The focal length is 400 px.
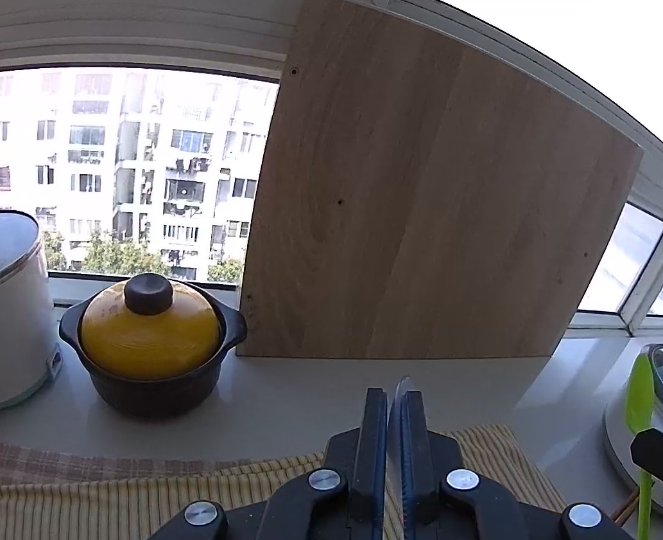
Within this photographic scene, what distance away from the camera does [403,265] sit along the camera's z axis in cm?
46.9

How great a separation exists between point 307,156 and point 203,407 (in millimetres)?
280

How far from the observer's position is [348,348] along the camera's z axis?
51.0cm

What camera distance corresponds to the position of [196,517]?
2.53 inches

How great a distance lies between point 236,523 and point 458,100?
1.400 ft

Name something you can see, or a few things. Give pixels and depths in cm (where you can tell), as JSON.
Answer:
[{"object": "yellow-lidded black pot", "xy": [152, 345], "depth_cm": 32.9}, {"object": "striped cloth", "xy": [67, 526]}, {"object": "clear plastic spoon", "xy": [395, 436]}, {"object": "large wooden board", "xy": [427, 204], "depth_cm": 43.8}]

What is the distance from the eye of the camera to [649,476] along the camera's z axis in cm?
12.2

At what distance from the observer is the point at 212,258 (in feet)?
1.74

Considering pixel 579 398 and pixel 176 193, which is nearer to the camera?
pixel 176 193

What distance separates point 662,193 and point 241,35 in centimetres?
78.7

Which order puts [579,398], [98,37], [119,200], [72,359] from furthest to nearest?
[579,398], [119,200], [72,359], [98,37]

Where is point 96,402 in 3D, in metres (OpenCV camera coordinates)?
(-0.256, 0.131, 0.351)

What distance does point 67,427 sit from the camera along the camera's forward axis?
311 millimetres

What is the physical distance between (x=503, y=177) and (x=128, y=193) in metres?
0.47

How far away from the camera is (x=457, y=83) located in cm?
37.8

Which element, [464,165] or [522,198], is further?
[522,198]

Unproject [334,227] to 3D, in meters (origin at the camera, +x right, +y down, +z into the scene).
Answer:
(0.003, -0.045, 0.427)

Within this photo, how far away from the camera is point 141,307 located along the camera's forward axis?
1.105 feet
